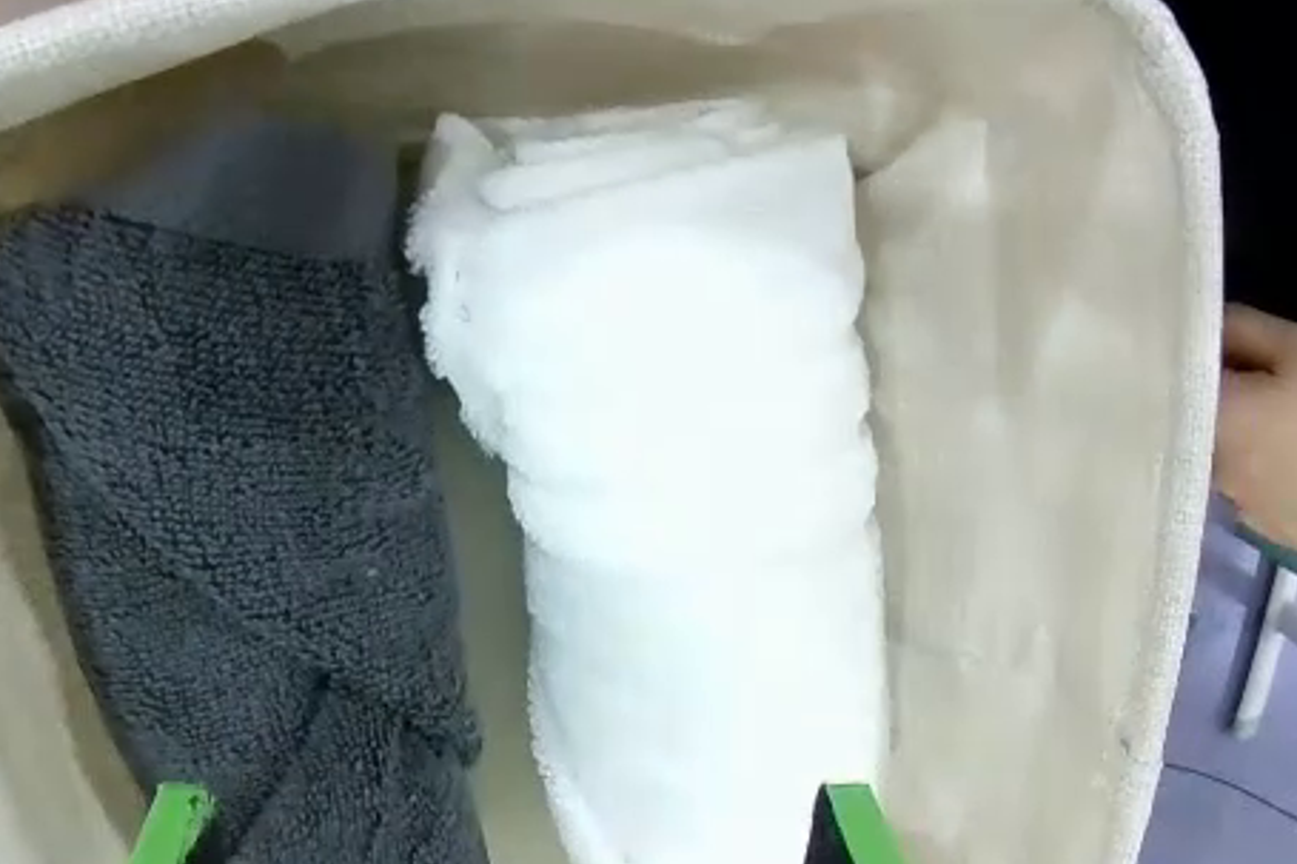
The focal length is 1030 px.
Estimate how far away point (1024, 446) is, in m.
0.204
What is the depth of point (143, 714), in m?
0.184
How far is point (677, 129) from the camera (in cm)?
16.6
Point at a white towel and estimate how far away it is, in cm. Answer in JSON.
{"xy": [685, 603], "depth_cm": 20.0}
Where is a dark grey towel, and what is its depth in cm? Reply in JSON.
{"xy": [243, 631], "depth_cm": 17.9}
